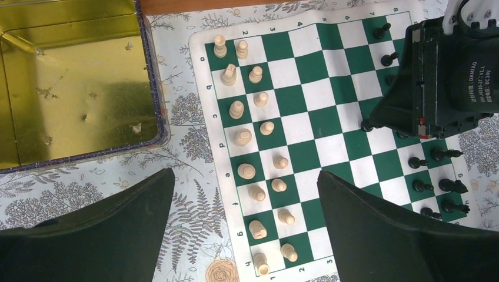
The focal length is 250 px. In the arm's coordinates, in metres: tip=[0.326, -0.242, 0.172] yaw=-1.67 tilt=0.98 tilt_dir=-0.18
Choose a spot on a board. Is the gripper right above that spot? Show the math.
Board: pixel (316, 50)
Spot straight below the gripper: (232, 172)
Offset right in the image ~ 0.110 m
Offset up in the image ~ 0.162 m
Image right, in the arm's axes = (cos(yaw), sin(yaw)) = (cos(-1.67), sin(-1.67)) = (-0.099, -0.995)
Image up, in the arm's axes = (-sin(yaw), cos(yaw)) = (0.995, -0.099)
Move = offset right * image right + offset up * image up = 0.110 * (-0.099, -0.995) + 0.162 * (0.995, -0.099) = (0.150, -0.125) m
New position = tip + move = (0.326, -0.242) + (0.150, -0.125) = (0.476, -0.367) m
Distance to move = sqrt(0.150**2 + (-0.125)**2) = 0.195 m
Lined up (within 0.02 m)? 0.195 >= 0.02, so no
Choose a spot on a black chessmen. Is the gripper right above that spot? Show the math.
Black chessmen: pixel (449, 186)
Spot straight below the gripper: (232, 172)
Offset right in the image ~ 0.285 m
Offset up in the image ~ -0.018 m
Image right, in the arm's axes = (cos(yaw), sin(yaw)) = (cos(-1.67), sin(-1.67)) = (-0.099, -0.995)
Image up, in the arm's axes = (-sin(yaw), cos(yaw)) = (0.995, -0.099)
Move = offset right * image right + offset up * image up = 0.285 * (-0.099, -0.995) + (-0.018) * (0.995, -0.099) = (-0.046, -0.282) m
New position = tip + move = (0.326, -0.242) + (-0.046, -0.282) = (0.280, -0.524) m
Distance to move = sqrt((-0.046)**2 + (-0.282)**2) = 0.286 m
Lined up (within 0.02 m)? 0.286 >= 0.02, so no
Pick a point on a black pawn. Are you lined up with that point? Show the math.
Black pawn: pixel (416, 163)
Spot straight below the gripper: (232, 172)
Offset right in the image ~ 0.243 m
Offset up in the image ~ 0.013 m
Image right, in the arm's axes = (cos(yaw), sin(yaw)) = (cos(-1.67), sin(-1.67)) = (-0.099, -0.995)
Image up, in the arm's axes = (-sin(yaw), cos(yaw)) = (0.995, -0.099)
Move = offset right * image right + offset up * image up = 0.243 * (-0.099, -0.995) + 0.013 * (0.995, -0.099) = (-0.011, -0.243) m
New position = tip + move = (0.326, -0.242) + (-0.011, -0.243) = (0.315, -0.485) m
Distance to move = sqrt((-0.011)**2 + (-0.243)**2) = 0.243 m
Lined up (within 0.02 m)? 0.243 >= 0.02, so no
